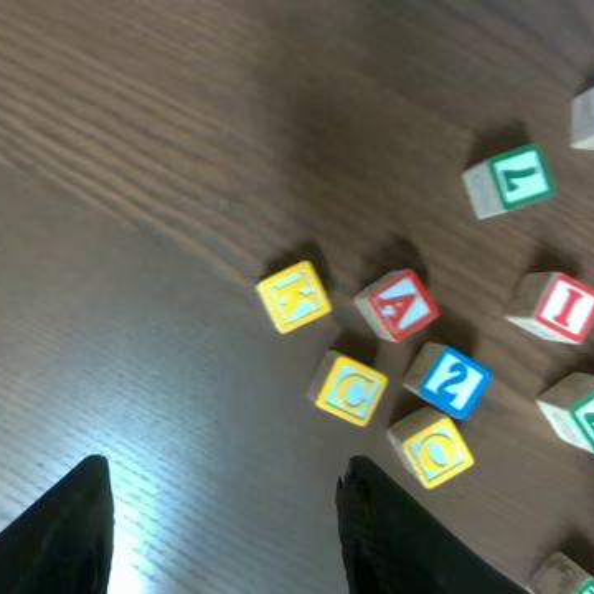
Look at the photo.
**If you're looking at the green-faced cube at (509, 182) in the image and want to look at the yellow block at (292, 294) next, which way do you shift your gaze, left or right?**
left

**Placing cropped thumbnails of the yellow block at (292, 294) and the green-faced cube at (509, 182) side by side in their original left-to-right order, which would be at the right end, the yellow block at (292, 294) or the green-faced cube at (509, 182)?**
the green-faced cube

